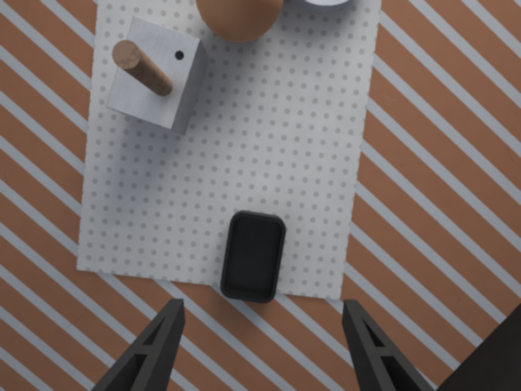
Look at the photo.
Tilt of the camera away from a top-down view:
4°
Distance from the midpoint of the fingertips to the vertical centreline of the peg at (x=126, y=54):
5 inches
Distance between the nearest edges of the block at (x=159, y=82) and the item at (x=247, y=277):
3 inches
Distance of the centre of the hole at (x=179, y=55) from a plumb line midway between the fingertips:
6 inches
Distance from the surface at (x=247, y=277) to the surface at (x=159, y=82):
7 inches
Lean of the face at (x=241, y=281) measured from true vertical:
90°
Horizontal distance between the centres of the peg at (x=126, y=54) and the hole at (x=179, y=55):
1 inch
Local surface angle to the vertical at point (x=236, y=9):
47°
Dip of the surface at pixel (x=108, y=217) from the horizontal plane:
0°
